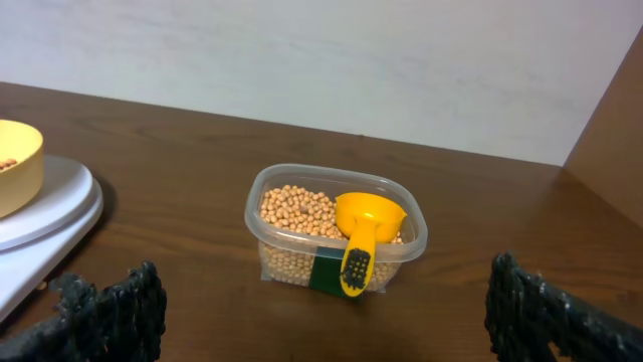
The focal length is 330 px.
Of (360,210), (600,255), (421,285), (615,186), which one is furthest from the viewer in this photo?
(615,186)

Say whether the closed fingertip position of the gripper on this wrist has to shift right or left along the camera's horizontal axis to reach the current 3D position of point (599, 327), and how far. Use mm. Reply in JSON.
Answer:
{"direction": "right", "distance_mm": 50}

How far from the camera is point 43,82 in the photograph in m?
0.564

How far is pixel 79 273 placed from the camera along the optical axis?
0.897 ft

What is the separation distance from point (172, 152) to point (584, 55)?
2.349 ft

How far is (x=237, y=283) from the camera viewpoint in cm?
29.1

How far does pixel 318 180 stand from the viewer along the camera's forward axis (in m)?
0.343

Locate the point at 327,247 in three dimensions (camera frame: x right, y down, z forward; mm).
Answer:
(7, 52, 250)

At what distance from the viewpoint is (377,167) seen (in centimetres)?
53.2

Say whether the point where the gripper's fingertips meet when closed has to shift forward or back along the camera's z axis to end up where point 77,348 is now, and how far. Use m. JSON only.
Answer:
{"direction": "back", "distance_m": 0.029}

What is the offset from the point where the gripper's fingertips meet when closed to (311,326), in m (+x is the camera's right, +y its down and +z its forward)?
(-0.005, 0.086, 0.172)

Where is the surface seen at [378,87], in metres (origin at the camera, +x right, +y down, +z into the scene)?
(0.108, -0.165, 0.589)

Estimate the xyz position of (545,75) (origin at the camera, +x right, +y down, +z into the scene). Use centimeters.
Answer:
(41.5, -18.9, 59.1)

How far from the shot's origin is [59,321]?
62mm

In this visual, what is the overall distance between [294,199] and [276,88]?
1.065 ft

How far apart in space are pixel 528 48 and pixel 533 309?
645 millimetres

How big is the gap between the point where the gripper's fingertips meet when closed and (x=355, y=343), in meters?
0.194

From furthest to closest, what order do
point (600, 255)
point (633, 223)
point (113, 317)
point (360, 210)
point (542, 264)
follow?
1. point (633, 223)
2. point (600, 255)
3. point (542, 264)
4. point (360, 210)
5. point (113, 317)

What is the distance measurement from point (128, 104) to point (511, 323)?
65.5cm

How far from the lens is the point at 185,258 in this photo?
305 mm

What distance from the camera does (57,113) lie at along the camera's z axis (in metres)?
0.515

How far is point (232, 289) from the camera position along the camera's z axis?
0.285 meters

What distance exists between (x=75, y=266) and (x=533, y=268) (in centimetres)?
47.5

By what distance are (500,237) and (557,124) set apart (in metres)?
0.372

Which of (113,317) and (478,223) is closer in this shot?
(113,317)

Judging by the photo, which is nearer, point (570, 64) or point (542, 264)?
point (542, 264)

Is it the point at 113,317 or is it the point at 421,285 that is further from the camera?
the point at 421,285
